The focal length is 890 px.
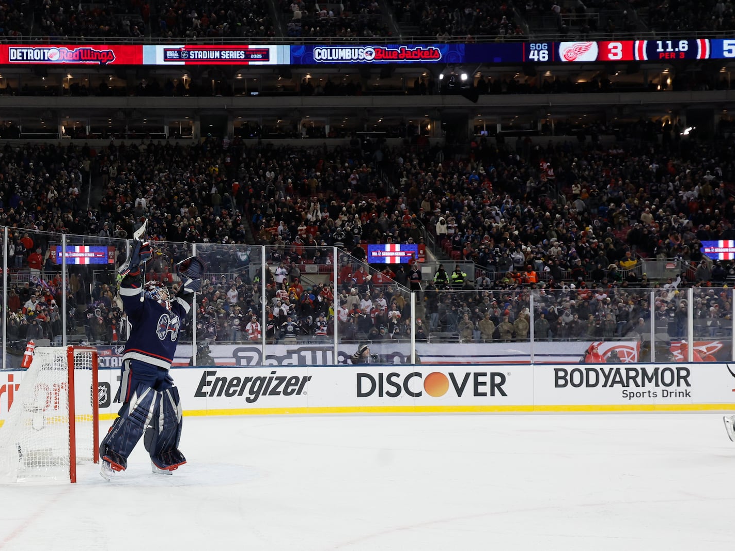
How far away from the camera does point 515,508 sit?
6867 millimetres

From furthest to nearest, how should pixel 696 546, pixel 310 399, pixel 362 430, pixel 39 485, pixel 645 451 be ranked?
pixel 310 399
pixel 362 430
pixel 645 451
pixel 39 485
pixel 696 546

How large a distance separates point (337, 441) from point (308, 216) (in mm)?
14888

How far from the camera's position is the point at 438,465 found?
9230mm

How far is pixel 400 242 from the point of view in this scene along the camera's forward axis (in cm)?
2372

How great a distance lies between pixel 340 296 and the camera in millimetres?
15011

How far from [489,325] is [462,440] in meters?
4.37

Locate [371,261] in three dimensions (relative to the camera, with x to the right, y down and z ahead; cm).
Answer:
(10, -36, 2236)

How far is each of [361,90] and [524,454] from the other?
26625 millimetres

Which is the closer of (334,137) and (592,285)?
(592,285)

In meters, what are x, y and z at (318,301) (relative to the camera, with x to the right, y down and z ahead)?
(-0.81, 0.44, 14.88)

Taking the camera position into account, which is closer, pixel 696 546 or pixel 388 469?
pixel 696 546

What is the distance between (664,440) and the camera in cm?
1135

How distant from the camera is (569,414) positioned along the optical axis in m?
14.9

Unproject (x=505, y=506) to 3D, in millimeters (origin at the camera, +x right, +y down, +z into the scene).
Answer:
(1081, 1803, 6954)

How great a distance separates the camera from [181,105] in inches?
1308

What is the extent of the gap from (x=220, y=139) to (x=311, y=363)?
1953cm

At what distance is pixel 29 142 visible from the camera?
32.2 meters

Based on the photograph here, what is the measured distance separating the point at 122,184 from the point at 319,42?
997 centimetres

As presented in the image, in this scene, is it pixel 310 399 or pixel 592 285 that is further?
pixel 592 285

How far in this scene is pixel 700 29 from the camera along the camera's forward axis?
33.8 m

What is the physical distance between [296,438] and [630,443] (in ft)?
13.9

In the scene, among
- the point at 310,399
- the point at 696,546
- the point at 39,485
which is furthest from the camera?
the point at 310,399
